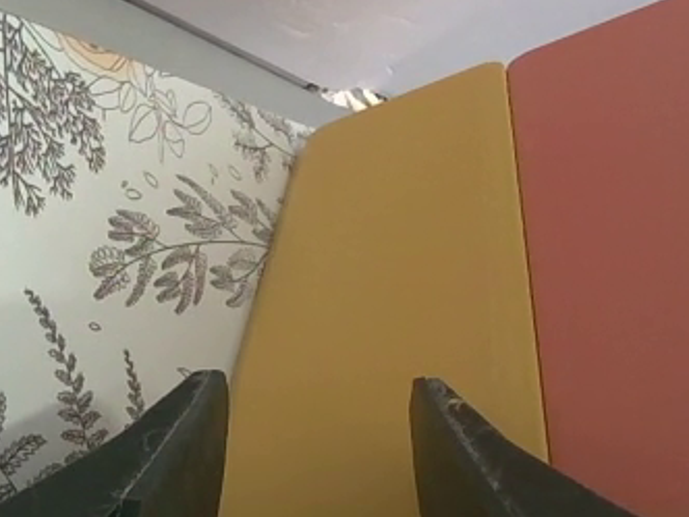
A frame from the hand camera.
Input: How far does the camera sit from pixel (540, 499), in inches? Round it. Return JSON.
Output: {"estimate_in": 3}
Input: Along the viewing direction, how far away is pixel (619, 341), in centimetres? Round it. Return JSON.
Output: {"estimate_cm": 15}
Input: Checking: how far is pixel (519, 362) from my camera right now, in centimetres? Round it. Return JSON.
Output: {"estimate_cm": 16}
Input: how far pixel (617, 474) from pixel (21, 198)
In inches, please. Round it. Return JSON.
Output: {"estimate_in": 5}
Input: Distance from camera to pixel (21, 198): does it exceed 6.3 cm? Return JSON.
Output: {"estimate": true}
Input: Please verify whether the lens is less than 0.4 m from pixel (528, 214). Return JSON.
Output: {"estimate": true}
